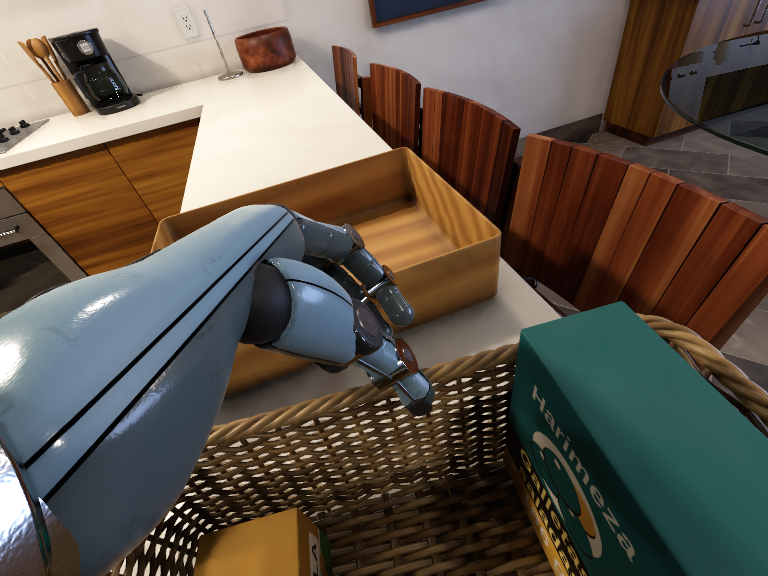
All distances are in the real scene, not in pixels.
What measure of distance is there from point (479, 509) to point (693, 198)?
495mm

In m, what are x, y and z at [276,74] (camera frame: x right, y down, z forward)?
(-0.476, -0.945, 1.612)

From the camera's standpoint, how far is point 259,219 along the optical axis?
12.3 cm

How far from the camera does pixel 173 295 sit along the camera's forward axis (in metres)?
0.072

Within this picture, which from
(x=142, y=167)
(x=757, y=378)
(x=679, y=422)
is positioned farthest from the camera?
(x=142, y=167)

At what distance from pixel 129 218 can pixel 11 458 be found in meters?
1.920

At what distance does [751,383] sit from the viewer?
7.12 inches

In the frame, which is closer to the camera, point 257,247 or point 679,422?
point 257,247

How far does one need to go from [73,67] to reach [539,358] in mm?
2167

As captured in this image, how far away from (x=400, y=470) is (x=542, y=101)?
287.3 cm

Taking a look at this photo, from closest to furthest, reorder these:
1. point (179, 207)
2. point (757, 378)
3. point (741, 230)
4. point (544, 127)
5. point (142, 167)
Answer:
point (741, 230) < point (757, 378) < point (142, 167) < point (179, 207) < point (544, 127)

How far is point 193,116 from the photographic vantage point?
4.697ft

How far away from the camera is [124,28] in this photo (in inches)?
64.69

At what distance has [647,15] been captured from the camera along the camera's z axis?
87.29 inches

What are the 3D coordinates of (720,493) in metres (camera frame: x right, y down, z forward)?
(0.110, 0.067, 0.119)

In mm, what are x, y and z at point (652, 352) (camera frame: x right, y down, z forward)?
(118, 28, 160)

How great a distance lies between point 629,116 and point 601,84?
30.1cm

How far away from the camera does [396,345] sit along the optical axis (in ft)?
0.539

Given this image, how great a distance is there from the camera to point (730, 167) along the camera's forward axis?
218.8 centimetres

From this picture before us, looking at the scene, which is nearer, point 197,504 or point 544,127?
point 197,504

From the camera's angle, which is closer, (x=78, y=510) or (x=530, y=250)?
(x=78, y=510)

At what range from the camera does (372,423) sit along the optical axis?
0.762 ft

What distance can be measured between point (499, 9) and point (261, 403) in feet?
8.337
